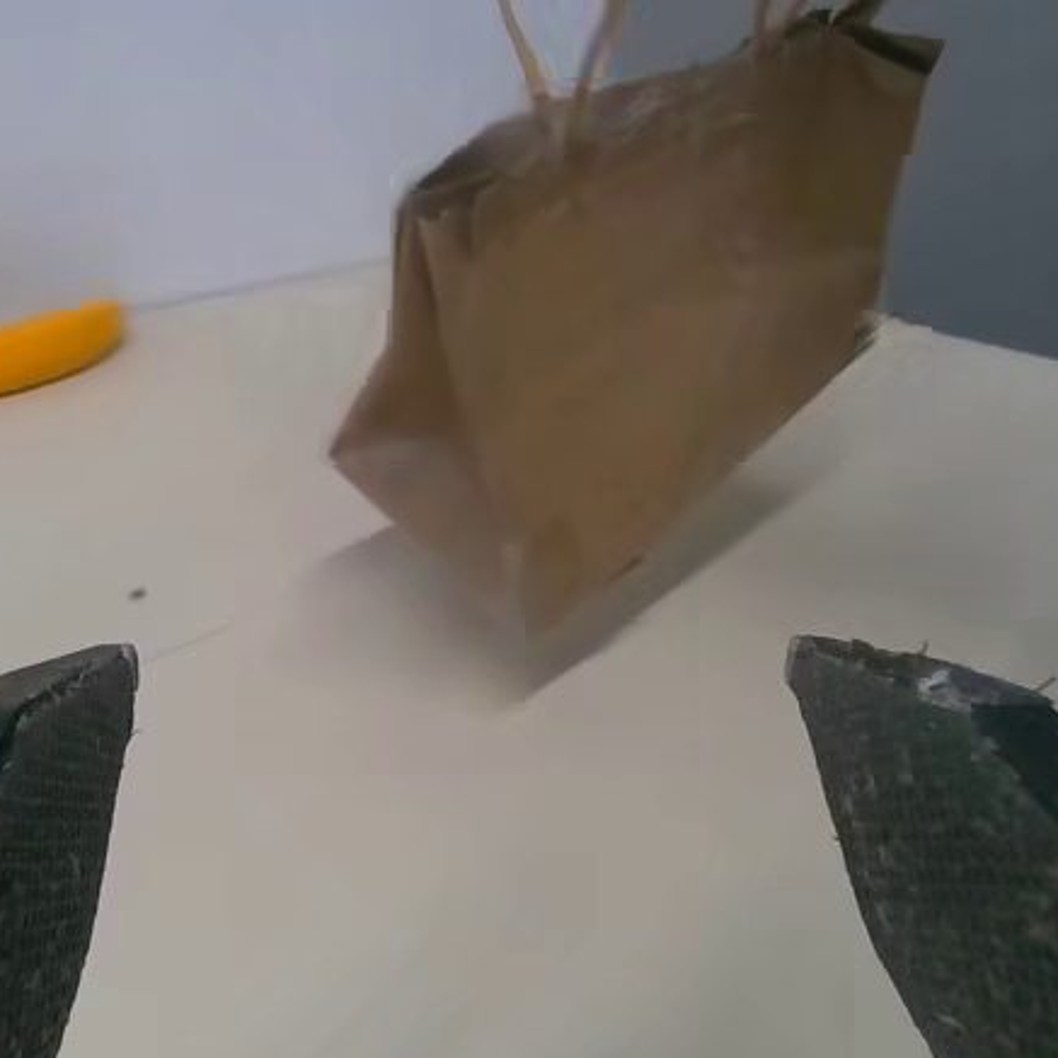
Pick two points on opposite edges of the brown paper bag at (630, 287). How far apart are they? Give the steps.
Real size ≈ 16.9 cm
Opposite edges: (534, 630), (693, 66)
Size in the image = √((693 − 534)² + (630 − 66)²) = 586 px
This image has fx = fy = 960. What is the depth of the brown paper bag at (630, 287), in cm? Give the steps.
Distance from the camera = focal length × real size / size in the image = 960 × 16.9 / 586 = 27.7 cm
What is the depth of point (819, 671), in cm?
9.6
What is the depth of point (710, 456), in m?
0.32
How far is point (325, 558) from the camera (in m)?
0.40
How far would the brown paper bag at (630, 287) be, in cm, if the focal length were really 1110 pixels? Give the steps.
Distance from the camera = focal length × real size / size in the image = 1110 × 16.9 / 586 = 32.0 cm
